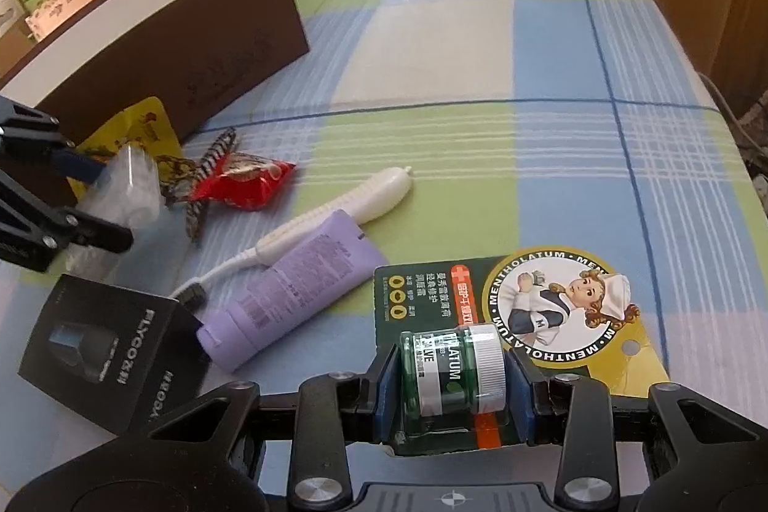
Prompt: Can you estimate how wide the purple tube actually is in cm?
Response: 3.3

Prompt: How far is the black box from me, looking through this camera in cm?
Response: 18.7

Prompt: What's the depth of the purple tube in this frame in cm?
Response: 24.5

